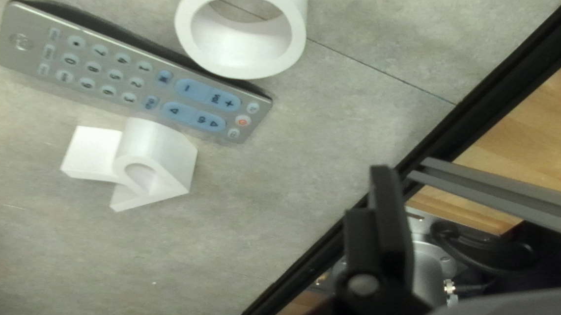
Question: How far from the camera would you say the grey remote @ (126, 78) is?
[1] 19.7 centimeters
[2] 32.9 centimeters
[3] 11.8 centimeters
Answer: [2]

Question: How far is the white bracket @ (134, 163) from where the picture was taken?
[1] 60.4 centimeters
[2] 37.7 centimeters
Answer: [2]

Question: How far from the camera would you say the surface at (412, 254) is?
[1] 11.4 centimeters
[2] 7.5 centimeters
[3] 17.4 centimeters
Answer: [1]

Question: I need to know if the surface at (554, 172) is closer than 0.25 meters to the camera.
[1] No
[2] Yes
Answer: [1]

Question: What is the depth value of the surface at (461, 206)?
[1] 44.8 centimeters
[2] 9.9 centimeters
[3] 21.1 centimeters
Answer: [1]

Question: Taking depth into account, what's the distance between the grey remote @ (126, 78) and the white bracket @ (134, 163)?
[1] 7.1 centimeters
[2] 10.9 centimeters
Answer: [1]

